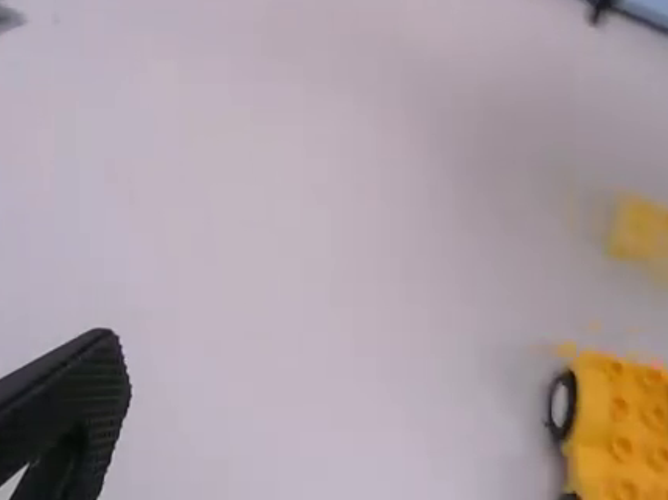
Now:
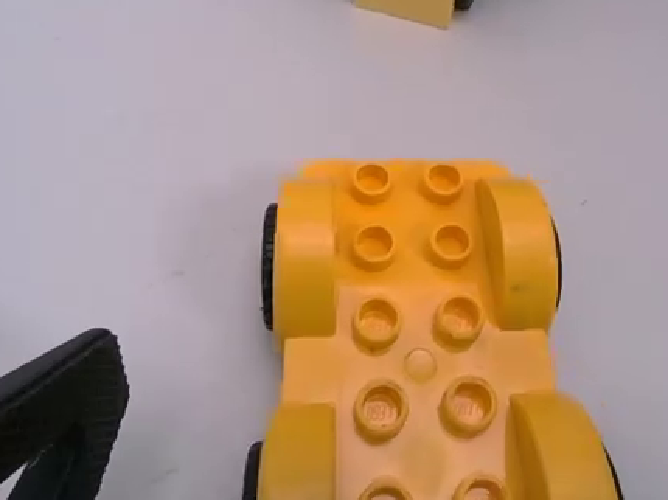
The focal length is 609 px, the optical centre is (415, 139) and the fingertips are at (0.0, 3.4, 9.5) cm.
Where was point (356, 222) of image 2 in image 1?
[610, 392]
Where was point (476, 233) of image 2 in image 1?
out of view
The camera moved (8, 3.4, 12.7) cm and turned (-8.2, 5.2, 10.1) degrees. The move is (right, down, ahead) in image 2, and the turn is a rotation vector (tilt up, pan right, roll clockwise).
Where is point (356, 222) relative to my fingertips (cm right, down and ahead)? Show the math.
In image 1: (610, 392)
Lens distortion: small
Without the rotation = (610, 392) rotated by (8.2, -5.2, -10.1) degrees = (575, 260)
Disparity in x = 575 - 356 = 219 px
Pixels from centre = 575 - 415 = 160 px
Depth = (focal length * move right - pixels from centre * move ahead) / disparity = (609 * 8 - 160 * 12.7) / 219 = (4872 - 2032) / 219 = 2840 / 219 = 13.0 cm
Right of the camera = (x - centre x) * depth / focal length = (356 - 415) * 13.0 / 609 = -1.3 cm
Down from the camera = (y - centre y) * depth / focal length = (222 - 139) * 13.0 / 609 = 1.8 cm
From the fingertips = (right, down, depth) - fingertips = (-1.3, 1.8, 13.0) - (0.0, 3.4, 9.5) = (-1.3, -1.6, 3.5) cm
Would closing now pinch that exact spot? no
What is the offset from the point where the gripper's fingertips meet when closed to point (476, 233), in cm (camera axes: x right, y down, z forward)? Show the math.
In image 1: out of view, so can't triangulate
Depth: about 13.3 cm
Right of the camera = (x - centre x) * depth / focal length = (476 - 415) * 13.3 / 609 = 1.3 cm
Down from the camera = (y - centre y) * depth / focal length = (233 - 139) * 13.3 / 609 = 2.1 cm
From the fingertips = (right, down, depth) - fingertips = (1.3, 2.1, 13.3) - (0.0, 3.4, 9.5) = (1.3, -1.3, 3.8) cm
Would closing now pinch that exact spot? no
